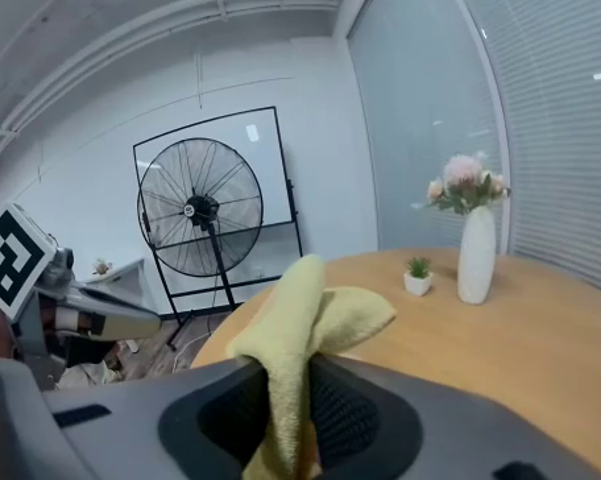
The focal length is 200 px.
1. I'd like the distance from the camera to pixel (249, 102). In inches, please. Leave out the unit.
62.9
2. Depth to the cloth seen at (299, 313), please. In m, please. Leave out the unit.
0.104
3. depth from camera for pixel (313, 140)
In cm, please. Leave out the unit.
163.7
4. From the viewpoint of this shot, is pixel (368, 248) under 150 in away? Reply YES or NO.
YES
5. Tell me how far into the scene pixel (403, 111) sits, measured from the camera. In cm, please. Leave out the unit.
101.1
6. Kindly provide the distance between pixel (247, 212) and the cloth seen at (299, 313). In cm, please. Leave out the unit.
105.7
